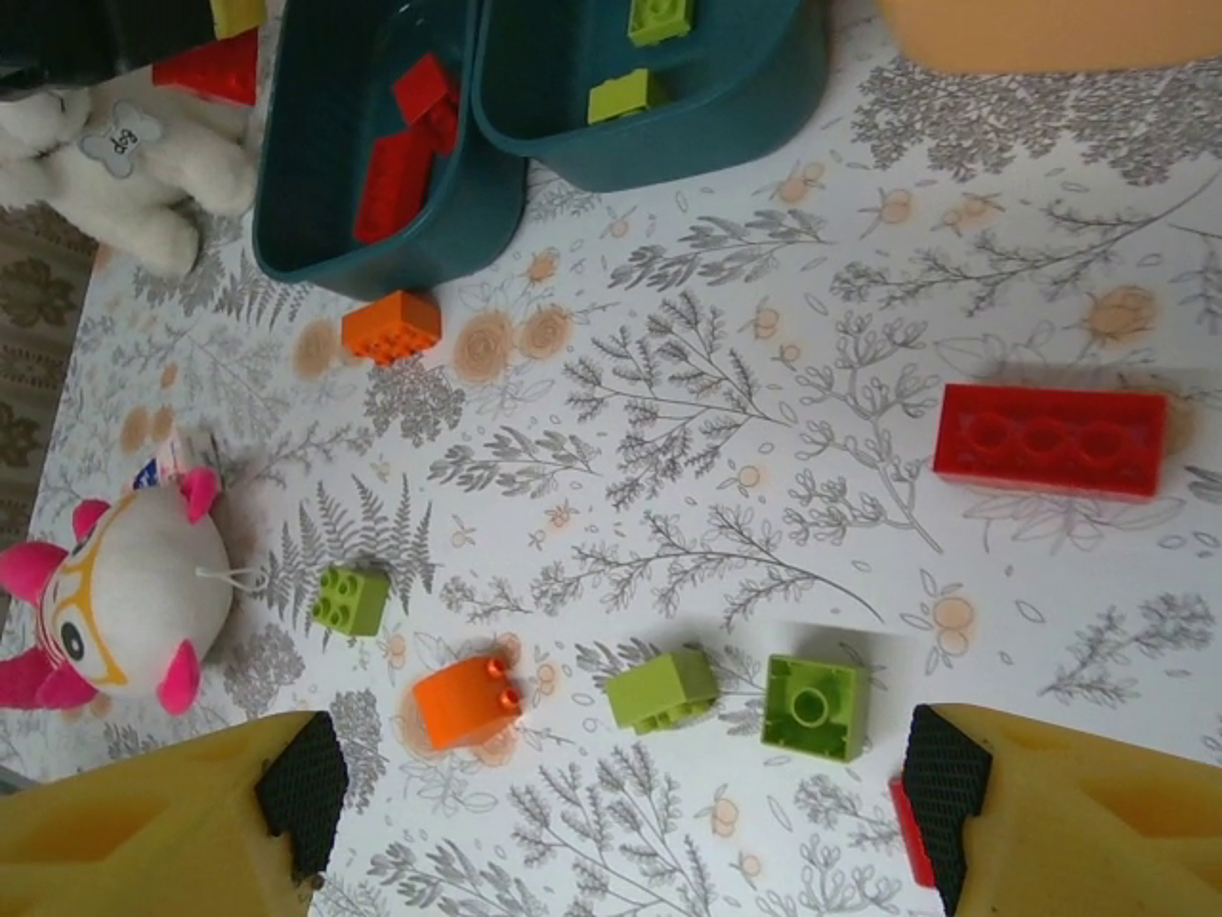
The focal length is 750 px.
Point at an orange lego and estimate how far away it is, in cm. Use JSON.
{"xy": [468, 702], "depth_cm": 33.3}
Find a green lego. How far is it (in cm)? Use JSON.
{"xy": [669, 688], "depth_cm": 27.8}
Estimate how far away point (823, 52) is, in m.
0.31
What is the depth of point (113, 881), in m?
0.06
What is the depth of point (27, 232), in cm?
70.2
